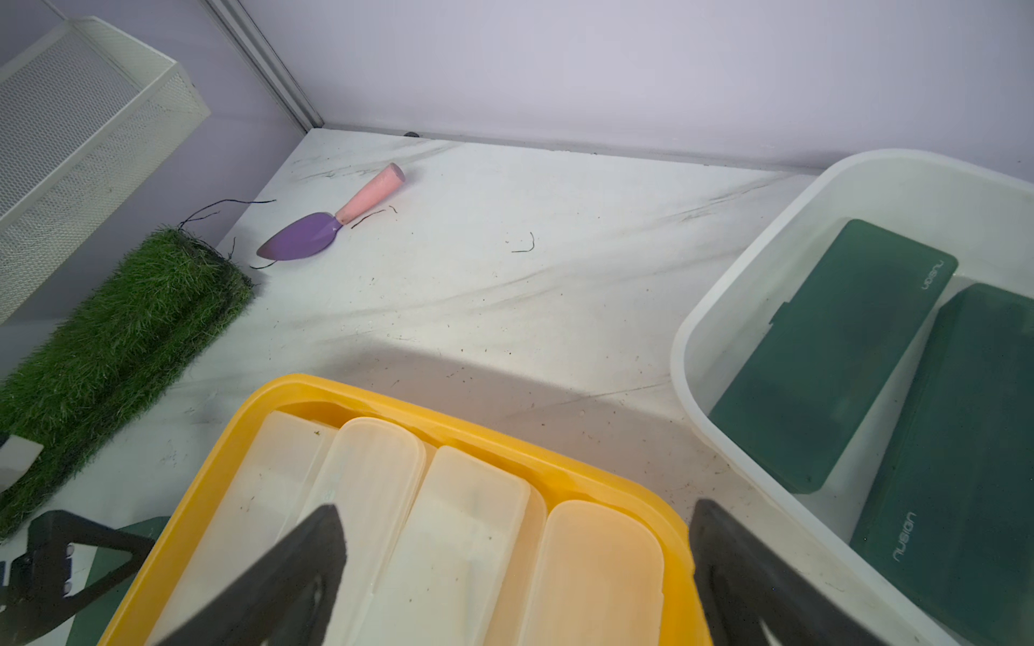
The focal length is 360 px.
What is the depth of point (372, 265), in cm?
43.3
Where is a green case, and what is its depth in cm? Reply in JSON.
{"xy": [791, 409], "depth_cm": 23.8}
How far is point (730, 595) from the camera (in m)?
0.079
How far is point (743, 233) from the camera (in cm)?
33.4
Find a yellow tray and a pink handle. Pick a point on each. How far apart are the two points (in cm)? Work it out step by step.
Yellow tray: pixel (321, 400), depth ≈ 29.4 cm
Pink handle: pixel (389, 178), depth ≈ 44.7 cm
Difference in the image plane ≈ 22.1 cm
Depth difference = 44.7 − 29.4 = 15.3 cm
Distance = √(difference in the image plane² + depth difference²) = √(22.1² + 15.3²) = 26.9 cm
